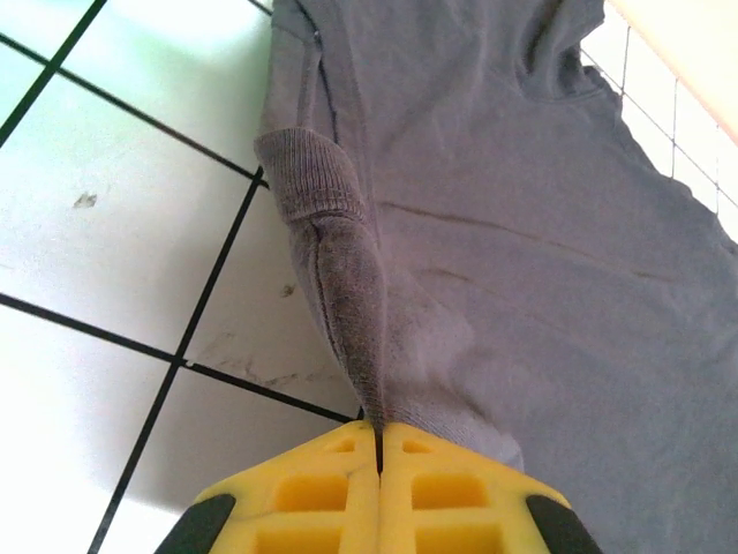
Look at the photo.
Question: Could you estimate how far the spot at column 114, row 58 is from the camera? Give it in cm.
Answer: 21.3 centimeters

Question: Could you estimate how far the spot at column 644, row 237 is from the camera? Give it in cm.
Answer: 43.3 centimeters

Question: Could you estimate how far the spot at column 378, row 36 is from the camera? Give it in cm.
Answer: 30.3 centimeters

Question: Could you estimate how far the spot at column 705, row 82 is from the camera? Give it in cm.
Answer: 54.4 centimeters

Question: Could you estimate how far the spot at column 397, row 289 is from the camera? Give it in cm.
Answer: 26.2 centimeters

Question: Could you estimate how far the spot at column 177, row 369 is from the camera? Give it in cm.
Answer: 20.3 centimeters

